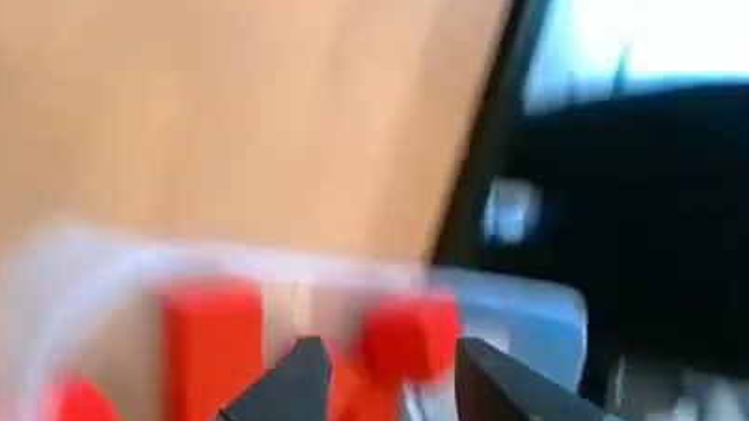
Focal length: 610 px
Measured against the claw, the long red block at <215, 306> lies left.
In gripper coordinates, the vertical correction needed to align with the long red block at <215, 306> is 2.0 cm down.
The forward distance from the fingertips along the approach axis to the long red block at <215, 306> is 7.3 cm.
